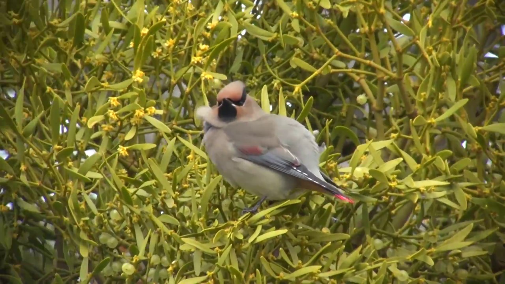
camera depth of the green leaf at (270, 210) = 874 mm
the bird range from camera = 1025 mm
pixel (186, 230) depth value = 893 mm
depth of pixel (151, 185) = 888 mm
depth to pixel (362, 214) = 912 mm
